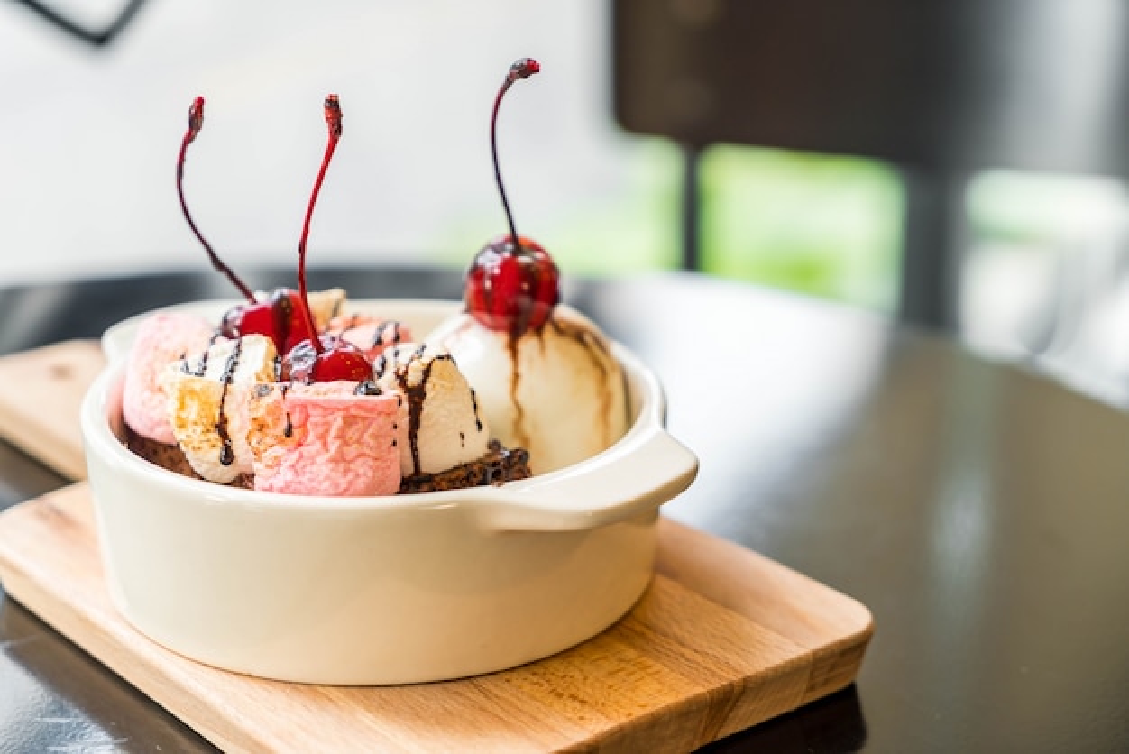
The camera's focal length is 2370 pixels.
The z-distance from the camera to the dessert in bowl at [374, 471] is 52.9 cm.
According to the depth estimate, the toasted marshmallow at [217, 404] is 54.5 cm from the camera.
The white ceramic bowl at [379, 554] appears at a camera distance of 51.9 cm.
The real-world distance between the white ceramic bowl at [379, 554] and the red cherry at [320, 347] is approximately 6.0 cm.
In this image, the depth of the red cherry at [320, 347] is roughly 55.4 cm.
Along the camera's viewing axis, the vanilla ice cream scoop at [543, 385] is 59.8 cm out.
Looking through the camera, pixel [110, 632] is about 55.8 cm away.
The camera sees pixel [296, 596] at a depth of 52.6 cm.
